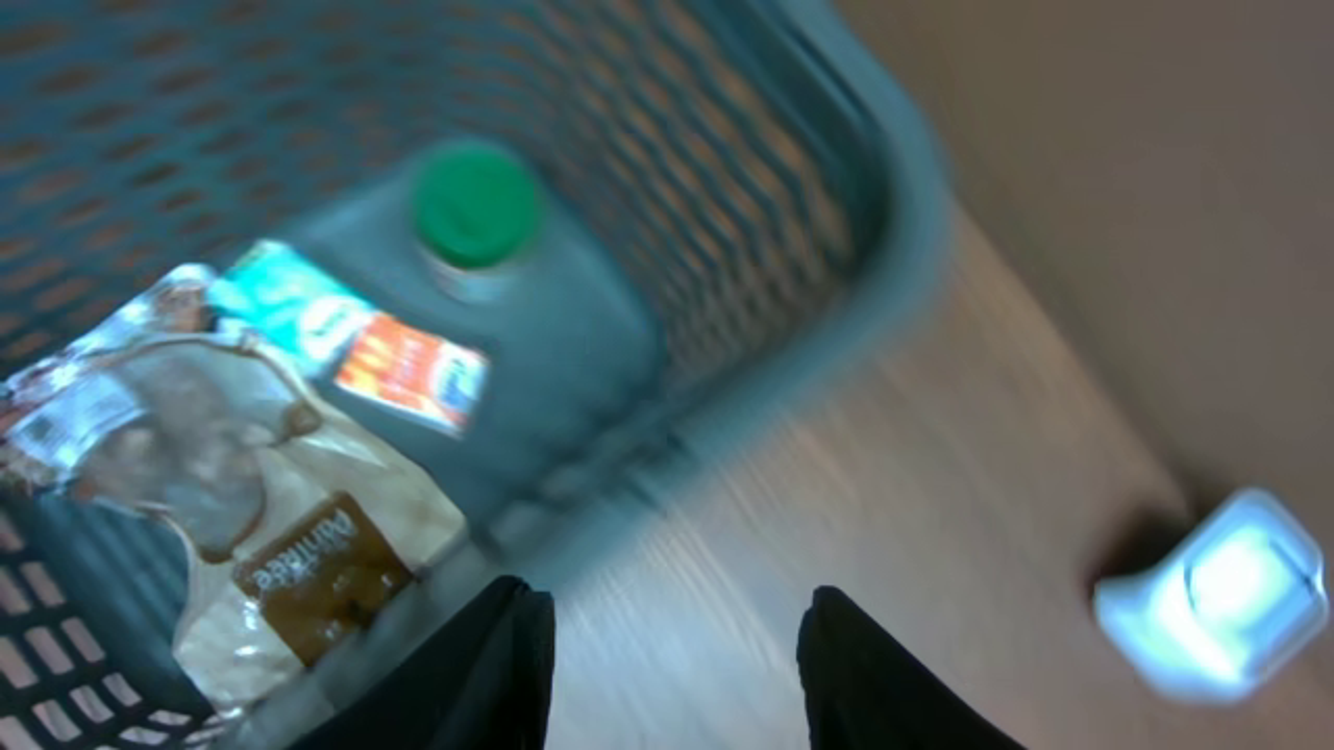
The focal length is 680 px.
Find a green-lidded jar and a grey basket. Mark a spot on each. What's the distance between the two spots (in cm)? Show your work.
Green-lidded jar: pixel (480, 209), depth ~ 37.9 cm
Grey basket: pixel (224, 123), depth ~ 33.5 cm
Gap across the image ~ 12.1 cm
Depth gap = 37.9 - 33.5 = 4.4 cm
Total distance = sqrt(gap across the image**2 + depth gap**2) = sqrt(12.1**2 + 4.4**2) = 12.9 cm
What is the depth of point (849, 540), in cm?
50.9
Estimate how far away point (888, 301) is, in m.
0.23
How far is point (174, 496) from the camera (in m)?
0.35
